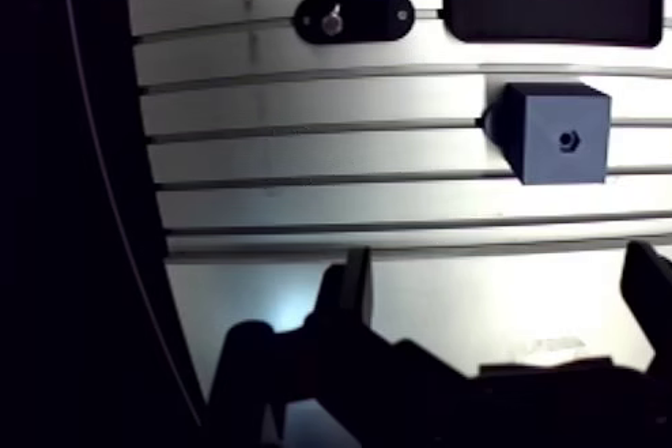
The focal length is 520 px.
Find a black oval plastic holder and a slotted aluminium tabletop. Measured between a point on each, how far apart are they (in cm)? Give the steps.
Black oval plastic holder: at (377, 19), depth ≈ 42.8 cm
Slotted aluminium tabletop: at (312, 100), depth ≈ 46.1 cm
Difference in the image plane ≈ 8.8 cm
Depth difference = 46.1 - 42.8 = 3.3 cm
Straight-line distance = √(difference in the image plane² + depth difference²) = √(8.8² + 3.3²) = 9.4 cm
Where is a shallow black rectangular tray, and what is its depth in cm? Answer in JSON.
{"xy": [611, 12], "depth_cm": 43.2}
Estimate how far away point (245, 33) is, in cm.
43.6
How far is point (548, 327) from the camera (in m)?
0.544
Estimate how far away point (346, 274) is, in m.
0.147
